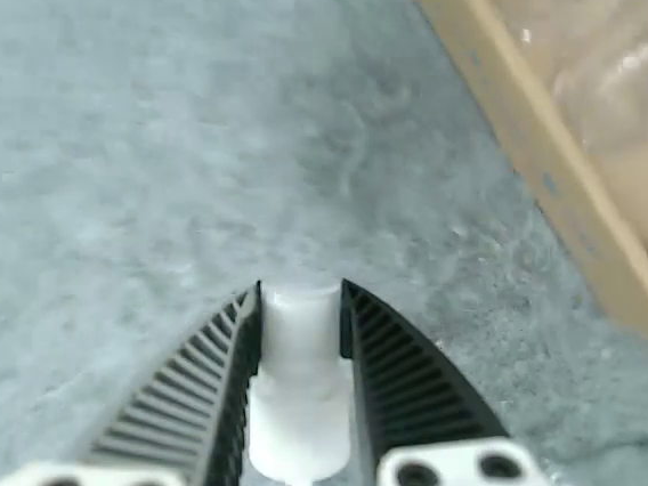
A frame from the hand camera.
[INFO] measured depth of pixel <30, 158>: 22.5 cm
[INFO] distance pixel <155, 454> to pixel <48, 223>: 17.6 cm
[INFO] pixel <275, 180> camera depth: 21.0 cm
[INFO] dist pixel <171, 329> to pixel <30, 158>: 9.7 cm
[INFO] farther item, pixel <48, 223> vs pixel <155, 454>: pixel <48, 223>
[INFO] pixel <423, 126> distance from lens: 20.1 cm
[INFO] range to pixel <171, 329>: 21.7 cm
